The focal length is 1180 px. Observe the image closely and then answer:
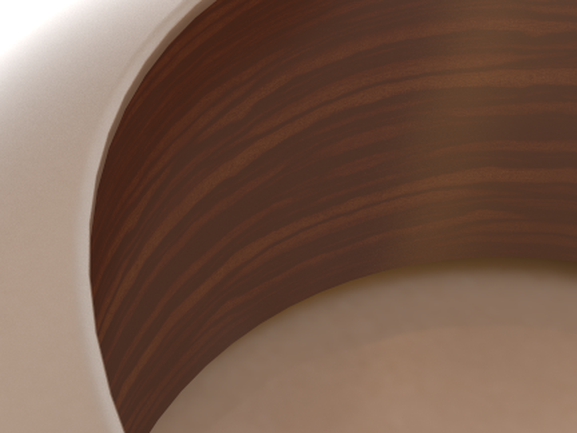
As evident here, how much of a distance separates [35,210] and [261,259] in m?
0.84

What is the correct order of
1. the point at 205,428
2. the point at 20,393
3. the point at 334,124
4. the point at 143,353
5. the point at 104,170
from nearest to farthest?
the point at 20,393 → the point at 104,170 → the point at 143,353 → the point at 334,124 → the point at 205,428

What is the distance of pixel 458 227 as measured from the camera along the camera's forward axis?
2067 millimetres

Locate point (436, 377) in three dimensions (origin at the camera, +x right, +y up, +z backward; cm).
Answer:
(25, -27, -203)

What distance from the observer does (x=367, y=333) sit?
2083 mm

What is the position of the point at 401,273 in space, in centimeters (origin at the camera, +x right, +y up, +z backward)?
(21, -11, -221)

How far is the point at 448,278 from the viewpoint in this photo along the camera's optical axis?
221 cm

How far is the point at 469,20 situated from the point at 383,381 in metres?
0.63

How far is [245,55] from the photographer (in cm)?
150

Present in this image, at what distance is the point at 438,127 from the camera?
1887 millimetres

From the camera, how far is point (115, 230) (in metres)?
1.32

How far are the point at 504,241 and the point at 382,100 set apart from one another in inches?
18.0

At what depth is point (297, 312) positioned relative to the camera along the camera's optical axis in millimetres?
2104

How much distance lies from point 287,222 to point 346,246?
0.18 m

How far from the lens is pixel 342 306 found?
213 centimetres

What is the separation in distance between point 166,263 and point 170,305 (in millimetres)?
95

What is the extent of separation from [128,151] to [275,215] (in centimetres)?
53

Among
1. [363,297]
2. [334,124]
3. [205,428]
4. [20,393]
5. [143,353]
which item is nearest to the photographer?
[20,393]

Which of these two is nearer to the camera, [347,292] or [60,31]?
[60,31]

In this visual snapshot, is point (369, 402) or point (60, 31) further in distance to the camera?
point (369, 402)

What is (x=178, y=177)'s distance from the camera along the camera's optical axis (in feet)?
4.89

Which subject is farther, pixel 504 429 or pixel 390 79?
pixel 504 429

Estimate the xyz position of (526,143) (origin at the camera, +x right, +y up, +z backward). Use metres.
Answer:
(0.40, 0.12, -1.96)
